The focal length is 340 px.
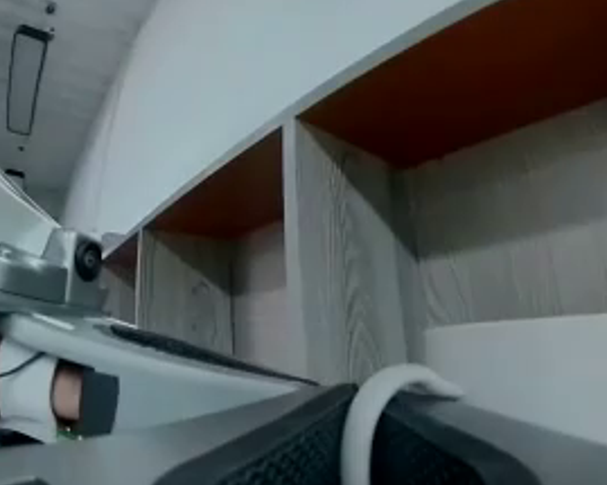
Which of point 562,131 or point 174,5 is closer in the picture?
point 562,131

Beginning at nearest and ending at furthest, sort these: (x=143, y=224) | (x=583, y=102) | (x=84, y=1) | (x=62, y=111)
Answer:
(x=583, y=102) → (x=143, y=224) → (x=84, y=1) → (x=62, y=111)

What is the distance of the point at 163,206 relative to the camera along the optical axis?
1.228ft

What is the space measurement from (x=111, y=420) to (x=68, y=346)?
24mm

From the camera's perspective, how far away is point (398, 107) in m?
0.20

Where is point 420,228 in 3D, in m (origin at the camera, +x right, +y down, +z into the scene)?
(0.100, -0.011, 0.279)

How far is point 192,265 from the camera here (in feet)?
1.55

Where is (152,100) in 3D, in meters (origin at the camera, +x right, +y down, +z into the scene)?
(-0.518, -0.464, 1.074)

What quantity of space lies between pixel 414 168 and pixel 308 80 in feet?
0.72

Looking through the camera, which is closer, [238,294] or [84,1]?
[238,294]

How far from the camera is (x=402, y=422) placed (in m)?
0.08

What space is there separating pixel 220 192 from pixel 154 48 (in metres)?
1.31

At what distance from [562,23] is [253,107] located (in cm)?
46.4

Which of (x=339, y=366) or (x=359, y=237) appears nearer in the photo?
(x=339, y=366)

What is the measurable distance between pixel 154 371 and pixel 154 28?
1821 millimetres

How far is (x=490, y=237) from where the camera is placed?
230mm

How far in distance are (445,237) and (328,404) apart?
20.1cm

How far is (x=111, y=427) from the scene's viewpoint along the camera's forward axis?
0.285ft

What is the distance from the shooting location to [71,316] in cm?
12.3

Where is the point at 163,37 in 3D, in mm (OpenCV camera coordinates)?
(-573, -786, 1196)

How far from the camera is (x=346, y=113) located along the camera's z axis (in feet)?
0.68

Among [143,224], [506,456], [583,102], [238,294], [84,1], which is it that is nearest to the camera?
[506,456]

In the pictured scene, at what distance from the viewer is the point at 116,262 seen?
0.63 meters
